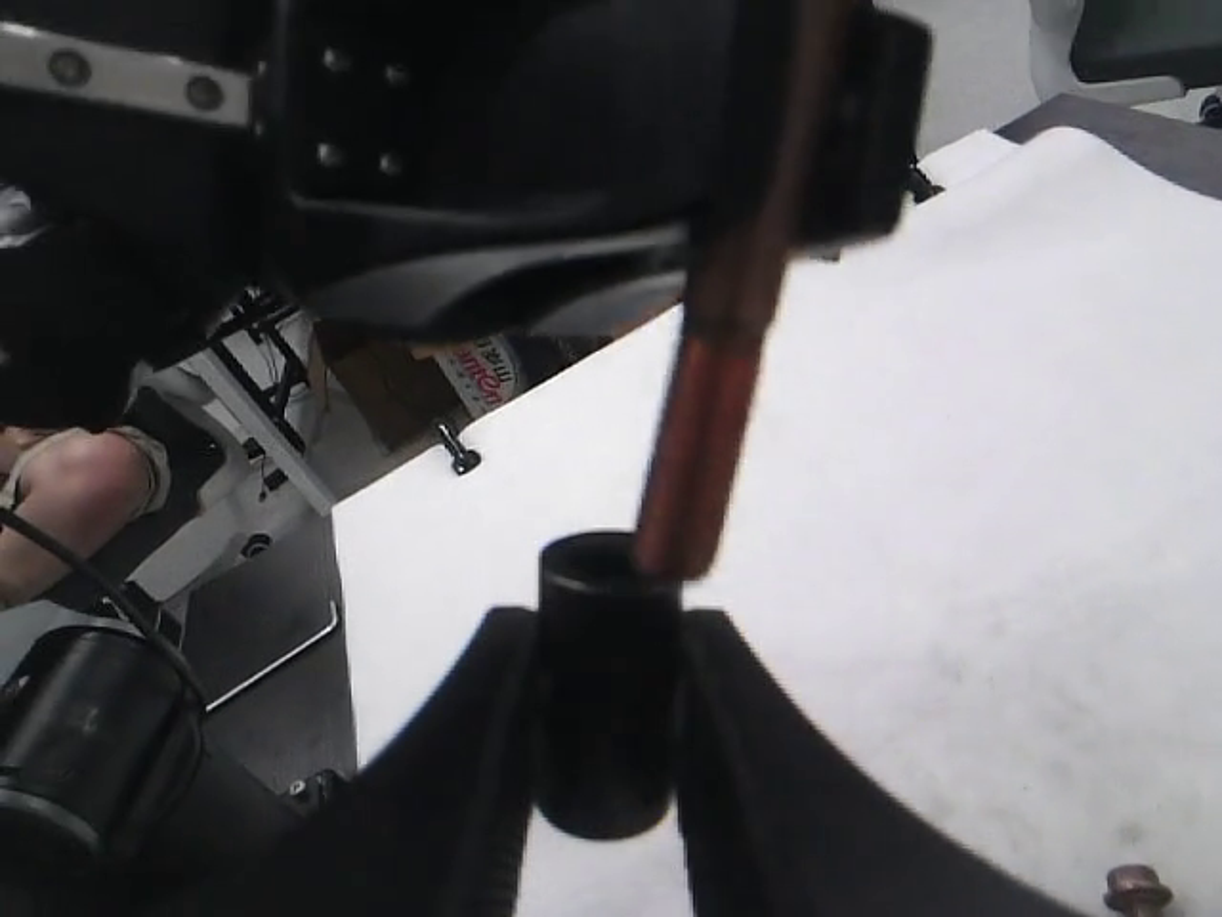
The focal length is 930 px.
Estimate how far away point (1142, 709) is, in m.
0.357
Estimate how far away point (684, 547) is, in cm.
9.5
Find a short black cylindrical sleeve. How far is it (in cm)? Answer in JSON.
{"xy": [606, 686], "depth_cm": 10.5}
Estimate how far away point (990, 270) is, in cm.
60.8
